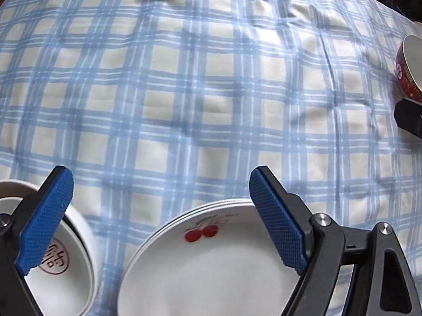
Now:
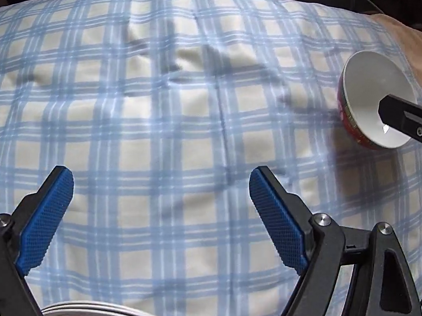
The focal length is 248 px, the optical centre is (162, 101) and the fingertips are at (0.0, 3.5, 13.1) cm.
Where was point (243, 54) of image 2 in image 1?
[336, 18]
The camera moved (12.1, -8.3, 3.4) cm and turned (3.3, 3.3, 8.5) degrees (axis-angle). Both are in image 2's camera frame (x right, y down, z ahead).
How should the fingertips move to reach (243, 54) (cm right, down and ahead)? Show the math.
Match in image 1: (336, 18)
Lens distortion: too large to triangulate
Depth by eye ~ 25.3 cm
Right of the camera ~ 8.8 cm
Down from the camera ~ -5.1 cm
Offset = (right, down, depth) - fingertips = (8.8, -5.1, 25.3) - (0.0, 3.5, 13.1) = (8.8, -8.6, 12.2) cm
Would the fingertips close on that exact spot? no
